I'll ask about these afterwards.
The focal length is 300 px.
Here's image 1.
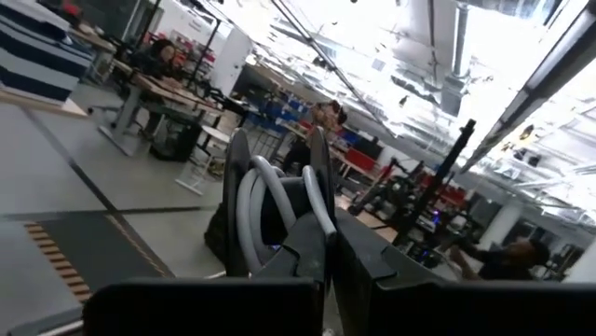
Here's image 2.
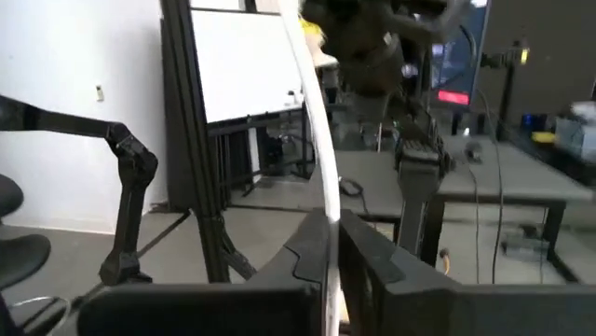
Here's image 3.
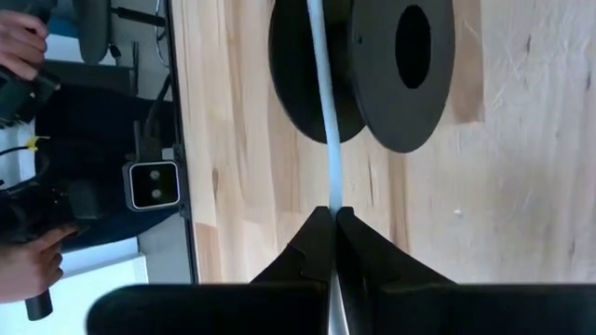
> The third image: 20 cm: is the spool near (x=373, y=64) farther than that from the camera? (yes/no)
no
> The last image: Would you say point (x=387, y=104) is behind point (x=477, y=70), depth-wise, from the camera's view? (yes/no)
no
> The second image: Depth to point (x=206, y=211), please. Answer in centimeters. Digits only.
55
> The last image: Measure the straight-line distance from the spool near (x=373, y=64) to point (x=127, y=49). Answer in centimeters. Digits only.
292
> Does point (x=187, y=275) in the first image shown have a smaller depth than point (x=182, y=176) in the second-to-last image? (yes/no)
yes
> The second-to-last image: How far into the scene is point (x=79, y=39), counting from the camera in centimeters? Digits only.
226
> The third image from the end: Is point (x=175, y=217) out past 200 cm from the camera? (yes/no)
yes
